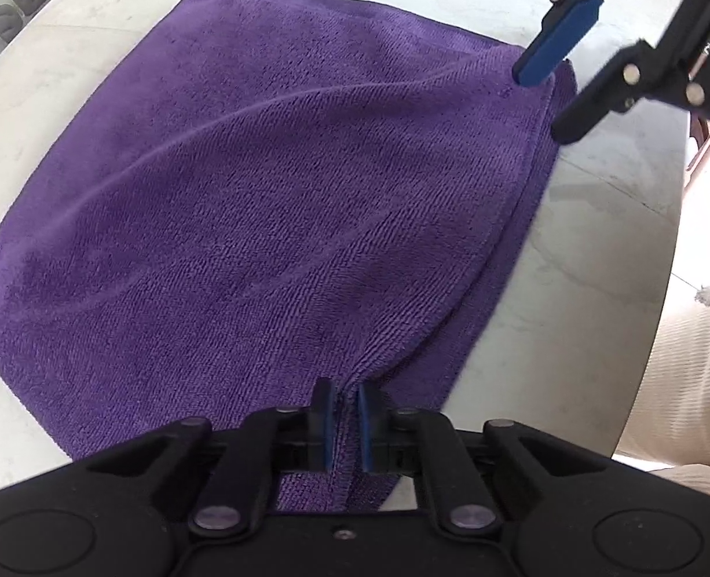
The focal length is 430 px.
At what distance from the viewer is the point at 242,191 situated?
8.06 inches

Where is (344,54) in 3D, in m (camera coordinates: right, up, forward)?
(-0.005, 0.140, 0.231)

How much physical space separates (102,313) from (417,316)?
15.6 centimetres

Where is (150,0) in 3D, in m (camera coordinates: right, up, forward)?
(-0.185, 0.265, 0.295)

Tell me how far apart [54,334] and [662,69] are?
0.302 meters

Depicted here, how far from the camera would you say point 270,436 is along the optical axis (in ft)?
0.311

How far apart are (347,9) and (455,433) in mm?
269

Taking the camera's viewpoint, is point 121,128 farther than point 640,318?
Yes

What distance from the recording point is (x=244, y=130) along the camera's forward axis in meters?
0.210

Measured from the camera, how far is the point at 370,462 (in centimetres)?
10.9

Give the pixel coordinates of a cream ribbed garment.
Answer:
(707, 389)

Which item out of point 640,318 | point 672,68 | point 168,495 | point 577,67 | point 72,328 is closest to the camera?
point 168,495

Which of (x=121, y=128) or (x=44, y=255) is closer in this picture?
(x=44, y=255)

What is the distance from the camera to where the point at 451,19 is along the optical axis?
0.789 feet

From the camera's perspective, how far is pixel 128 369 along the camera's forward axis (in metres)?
0.183

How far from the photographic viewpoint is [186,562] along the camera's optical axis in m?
0.046

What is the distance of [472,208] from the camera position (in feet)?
0.627

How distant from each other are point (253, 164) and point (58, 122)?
0.638ft
